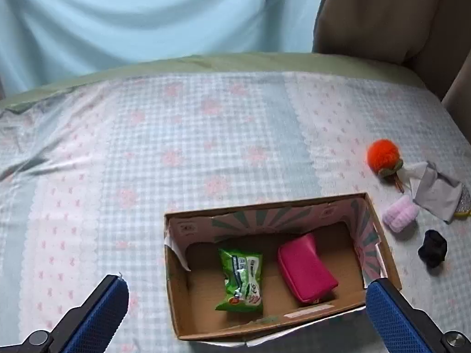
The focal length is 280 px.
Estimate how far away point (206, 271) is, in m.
0.442
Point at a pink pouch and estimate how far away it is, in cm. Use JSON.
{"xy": [305, 271], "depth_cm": 41.6}
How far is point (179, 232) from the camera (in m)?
0.417
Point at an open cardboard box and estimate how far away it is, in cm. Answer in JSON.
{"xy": [183, 311], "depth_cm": 35.4}
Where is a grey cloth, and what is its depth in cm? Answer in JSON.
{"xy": [434, 190], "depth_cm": 55.1}
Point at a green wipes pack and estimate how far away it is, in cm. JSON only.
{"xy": [241, 282], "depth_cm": 39.6}
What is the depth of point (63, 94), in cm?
62.9
